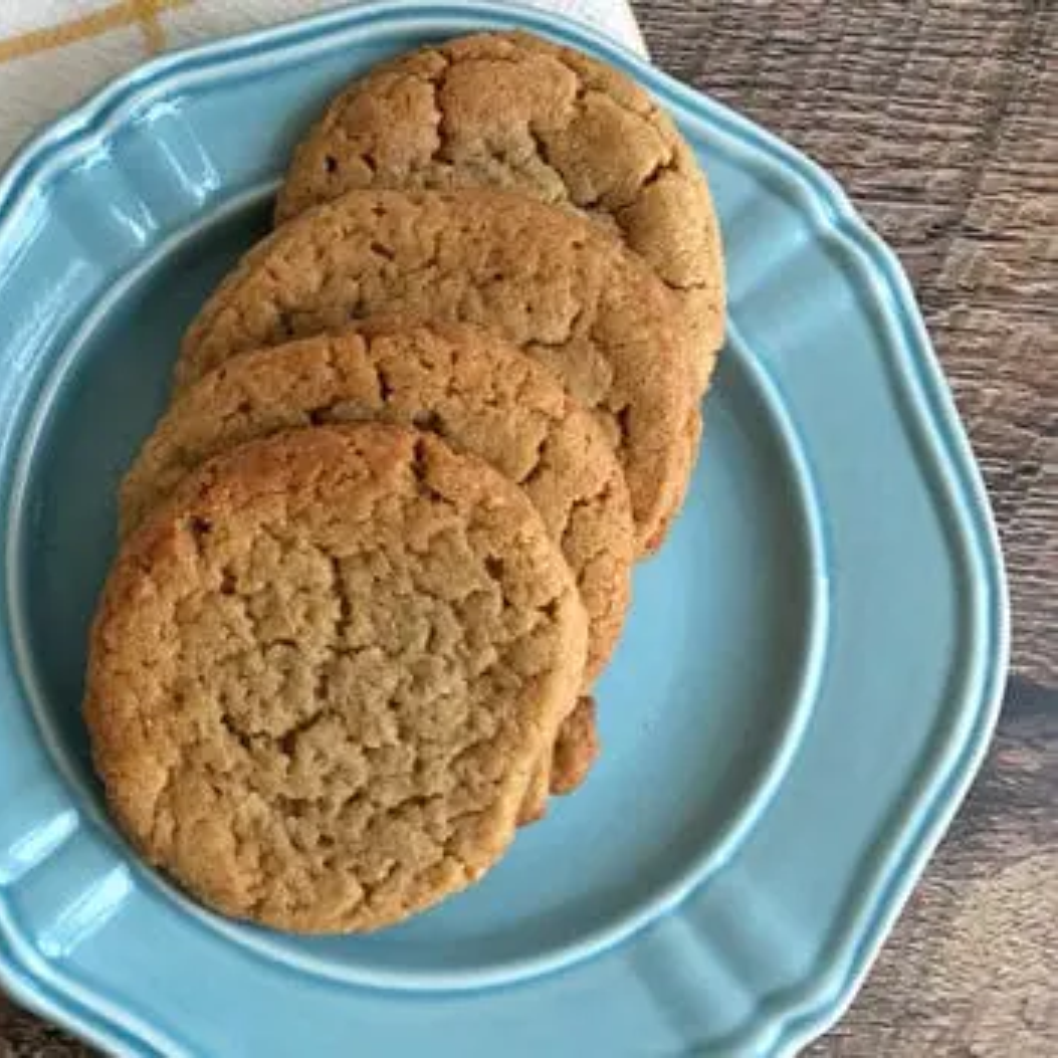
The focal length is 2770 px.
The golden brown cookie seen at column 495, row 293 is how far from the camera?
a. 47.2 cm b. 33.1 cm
a
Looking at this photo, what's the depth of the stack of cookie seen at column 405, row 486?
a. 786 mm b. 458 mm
b
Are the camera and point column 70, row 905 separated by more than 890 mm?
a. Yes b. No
b
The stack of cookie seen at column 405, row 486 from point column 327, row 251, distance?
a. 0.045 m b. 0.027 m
a
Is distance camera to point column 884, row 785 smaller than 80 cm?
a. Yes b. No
a
